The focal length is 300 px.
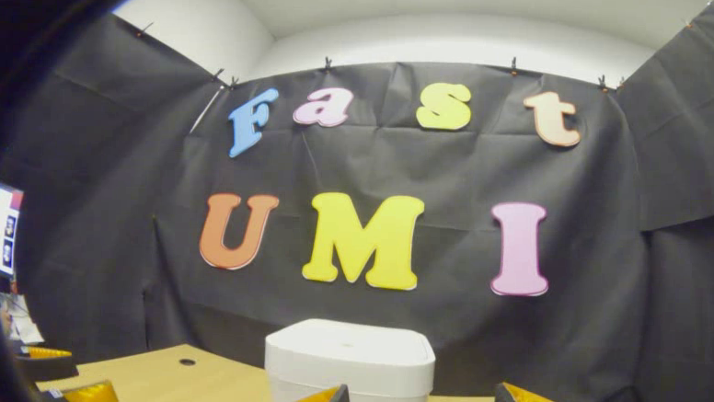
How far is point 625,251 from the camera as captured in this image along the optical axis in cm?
60.2

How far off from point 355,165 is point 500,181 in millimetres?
470

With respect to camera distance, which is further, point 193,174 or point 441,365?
point 193,174

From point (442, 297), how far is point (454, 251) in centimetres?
15.4

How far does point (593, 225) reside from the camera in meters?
0.68

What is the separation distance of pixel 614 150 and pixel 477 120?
51.8cm

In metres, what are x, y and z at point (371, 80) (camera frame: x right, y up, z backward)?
(0.028, 0.575, -1.139)

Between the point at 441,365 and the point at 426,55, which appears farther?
the point at 426,55

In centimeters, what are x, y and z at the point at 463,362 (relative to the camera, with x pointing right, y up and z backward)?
(28.1, -50.8, -66.2)

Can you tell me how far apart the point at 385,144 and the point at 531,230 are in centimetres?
57.1

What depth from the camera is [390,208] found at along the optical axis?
34.76 inches

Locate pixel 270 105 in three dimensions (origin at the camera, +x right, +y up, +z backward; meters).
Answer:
(-0.387, 0.477, -1.178)

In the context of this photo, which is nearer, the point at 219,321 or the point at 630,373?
the point at 630,373

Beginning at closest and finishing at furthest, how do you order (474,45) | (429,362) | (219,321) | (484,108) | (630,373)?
(429,362) < (630,373) < (219,321) < (484,108) < (474,45)

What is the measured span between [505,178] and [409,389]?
0.78 metres

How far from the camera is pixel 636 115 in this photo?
66.0cm

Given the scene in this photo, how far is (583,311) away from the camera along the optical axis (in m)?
0.60

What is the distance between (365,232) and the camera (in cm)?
86.9

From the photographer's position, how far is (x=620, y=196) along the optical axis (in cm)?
66.8

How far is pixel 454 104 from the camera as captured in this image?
1.00 metres

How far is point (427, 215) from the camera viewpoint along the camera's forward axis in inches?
33.47

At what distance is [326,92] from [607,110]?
111.3cm

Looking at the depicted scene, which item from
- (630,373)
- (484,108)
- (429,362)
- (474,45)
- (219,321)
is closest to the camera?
(429,362)
